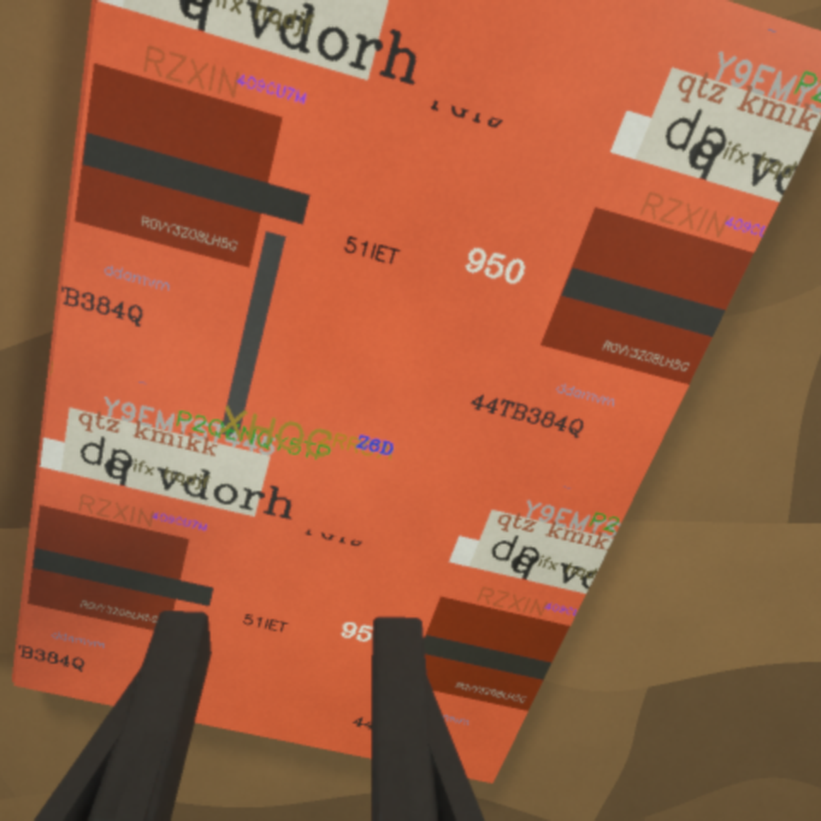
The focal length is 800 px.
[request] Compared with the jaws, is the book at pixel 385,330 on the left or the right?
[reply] Right
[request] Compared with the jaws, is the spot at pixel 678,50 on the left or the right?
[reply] Right
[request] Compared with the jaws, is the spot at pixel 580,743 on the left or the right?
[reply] Right
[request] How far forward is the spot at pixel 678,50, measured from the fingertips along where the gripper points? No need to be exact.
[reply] 5 cm
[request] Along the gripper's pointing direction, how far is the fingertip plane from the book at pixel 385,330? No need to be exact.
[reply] 5 cm
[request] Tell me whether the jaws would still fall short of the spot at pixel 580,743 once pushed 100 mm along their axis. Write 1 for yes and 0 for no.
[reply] 0
